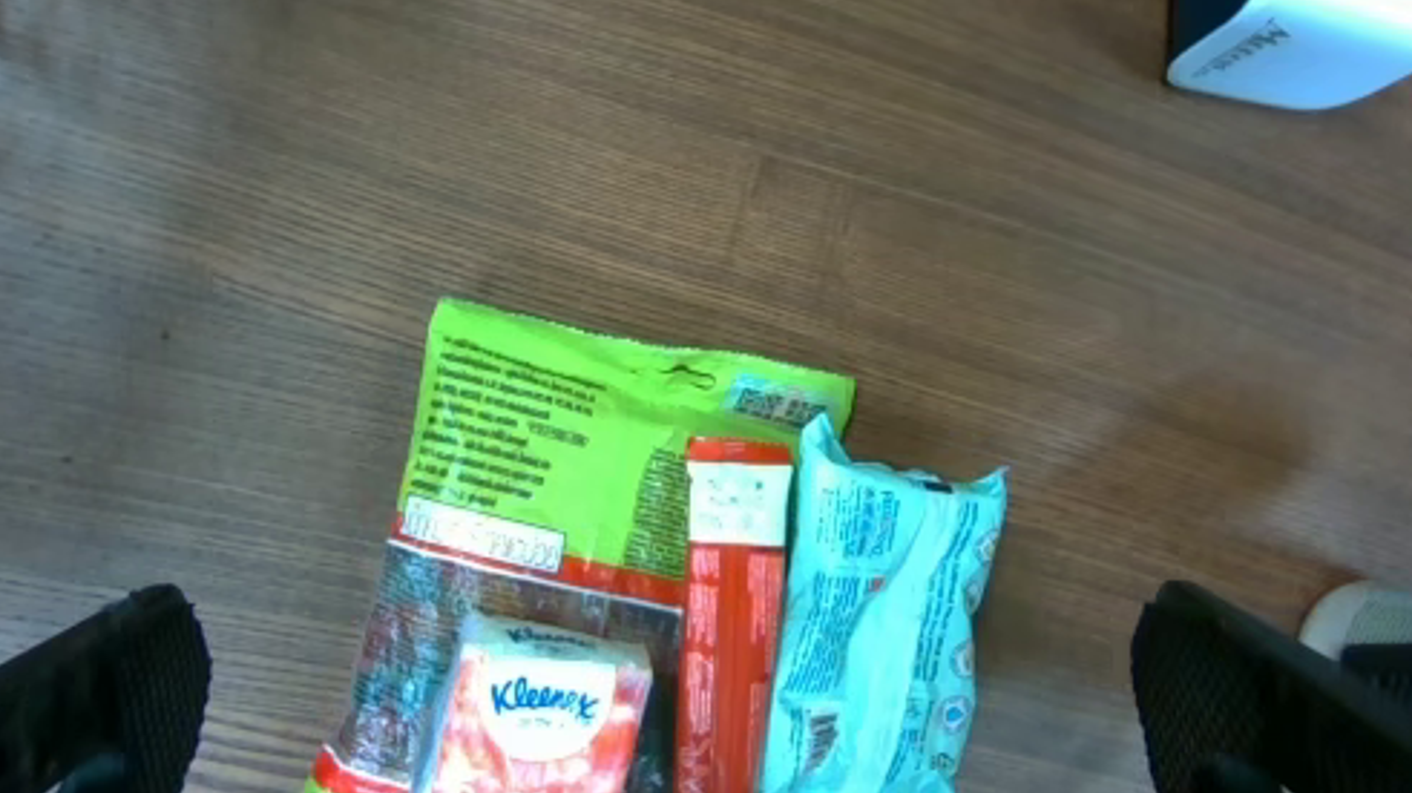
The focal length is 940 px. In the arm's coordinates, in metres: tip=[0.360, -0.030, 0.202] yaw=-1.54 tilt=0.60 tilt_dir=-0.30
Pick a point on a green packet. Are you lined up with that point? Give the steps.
Green packet: pixel (562, 409)
Where the gripper would land if lowered straight down: (534, 486)
Offset right in the image ≈ 0.008 m
Offset up in the image ≈ 0.023 m
Image right, in the arm's axes = (cos(yaw), sin(yaw)) = (cos(-1.54), sin(-1.54)) = (0.031, -1.000)
Image up, in the arm's axes = (-sin(yaw), cos(yaw)) = (1.000, 0.031)
Move = offset right · image right + offset up · image up = 0.008 · (0.031, -1.000) + 0.023 · (1.000, 0.031) = (0.023, -0.007) m
Goal = tip + move = (0.360, -0.030) + (0.023, -0.007) = (0.383, -0.037) m
Length of the move = √(0.023² + (-0.007)²) = 0.024 m
Lined up (within 0.02 m)? 0.024 ≥ 0.02, so no
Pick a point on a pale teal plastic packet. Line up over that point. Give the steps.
Pale teal plastic packet: pixel (892, 530)
Where the gripper would land if lowered straight down: (534, 486)
Offset right in the image ≈ 0.109 m
Offset up in the image ≈ -0.013 m
Image right, in the arm's axes = (cos(yaw), sin(yaw)) = (cos(-1.54), sin(-1.54)) = (0.031, -1.000)
Image up, in the arm's axes = (-sin(yaw), cos(yaw)) = (1.000, 0.031)
Move = offset right · image right + offset up · image up = 0.109 · (0.031, -1.000) + (-0.013) · (1.000, 0.031) = (-0.010, -0.109) m
Goal = tip + move = (0.360, -0.030) + (-0.010, -0.109) = (0.350, -0.139) m
Length of the move = √((-0.010)² + (-0.109)²) = 0.109 m
Lined up already (within 0.02 m)? 0.109 ≥ 0.02, so no
